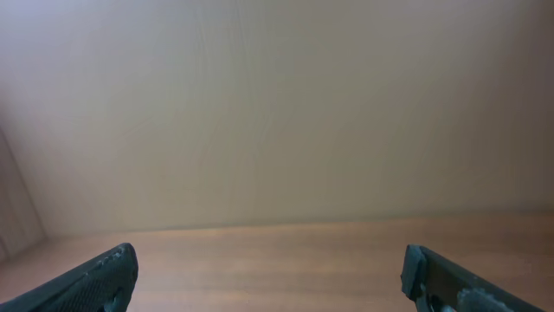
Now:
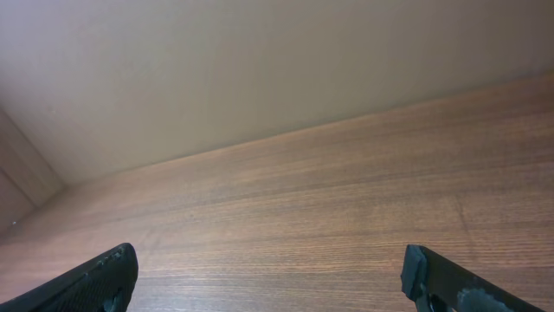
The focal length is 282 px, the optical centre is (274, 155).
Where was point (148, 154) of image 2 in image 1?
[142, 220]
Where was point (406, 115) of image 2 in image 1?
[391, 230]
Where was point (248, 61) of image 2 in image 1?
[258, 156]
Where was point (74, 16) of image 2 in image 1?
[113, 92]
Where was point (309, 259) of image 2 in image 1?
out of view
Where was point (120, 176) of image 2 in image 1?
[108, 237]
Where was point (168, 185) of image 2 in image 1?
[158, 259]
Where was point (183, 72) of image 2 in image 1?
[197, 154]
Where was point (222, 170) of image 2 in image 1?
[215, 253]
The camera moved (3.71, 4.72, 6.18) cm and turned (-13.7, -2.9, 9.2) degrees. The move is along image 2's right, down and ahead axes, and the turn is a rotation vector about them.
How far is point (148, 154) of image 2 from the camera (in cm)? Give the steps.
Same point in image 1: (142, 220)
Lens distortion: small
Corrected for the turn = (142, 220) rotated by (13.7, 2.9, -9.2) degrees = (169, 169)
Shift in x = 169 - 148 = 21 px
Pixels from centre = 169 - 274 = -105 px
Depth = (focal length * move right - pixels from centre * move ahead) / shift = (282 * 3.71 - (-105) * 6.18) / 21 = (1046.22 - (-648.9)) / 21 = 1695.12 / 21 = 80.7 cm
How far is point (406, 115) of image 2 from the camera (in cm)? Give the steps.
Same point in image 1: (391, 230)
Lens distortion: small
Corrected for the turn = (391, 230) rotated by (13.7, 2.9, -9.2) degrees = (410, 142)
Shift in y = 142 - 115 = 27 px
Pixels from centre = 142 - 155 = -13 px
Depth = (focal length * move down - pixels from centre * move ahead) / shift = (282 * 4.72 - (-13) * 6.18) / 27 = (1331.04 - (-80.34)) / 27 = 1411.38 / 27 = 52.3 cm
